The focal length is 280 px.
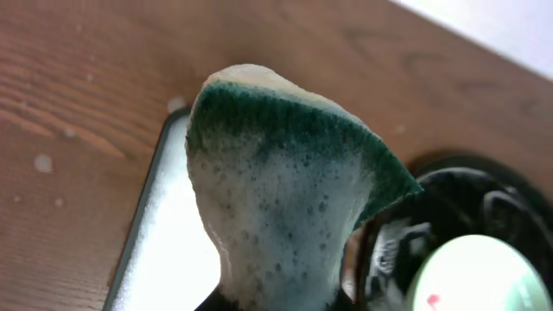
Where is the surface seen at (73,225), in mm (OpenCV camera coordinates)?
(-175, 59, 236)

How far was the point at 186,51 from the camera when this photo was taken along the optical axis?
0.306m

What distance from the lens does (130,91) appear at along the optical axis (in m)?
0.278

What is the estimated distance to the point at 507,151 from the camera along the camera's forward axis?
0.423 m

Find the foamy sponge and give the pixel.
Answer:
(285,207)

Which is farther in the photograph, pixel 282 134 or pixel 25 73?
pixel 25 73

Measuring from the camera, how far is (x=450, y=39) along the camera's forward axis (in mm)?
449

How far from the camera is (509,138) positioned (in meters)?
0.431

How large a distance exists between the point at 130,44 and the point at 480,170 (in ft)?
1.521

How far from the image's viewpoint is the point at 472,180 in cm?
37.7

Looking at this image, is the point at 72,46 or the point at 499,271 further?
the point at 499,271

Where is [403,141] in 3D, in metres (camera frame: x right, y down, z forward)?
(0.164, -0.019, 0.367)

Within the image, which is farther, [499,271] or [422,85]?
[422,85]

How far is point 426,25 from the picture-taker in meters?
0.438

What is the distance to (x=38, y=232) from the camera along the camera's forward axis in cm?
22.7

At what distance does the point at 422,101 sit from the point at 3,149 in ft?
1.538

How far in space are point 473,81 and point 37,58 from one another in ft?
1.846

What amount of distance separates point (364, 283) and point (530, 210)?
0.949 feet
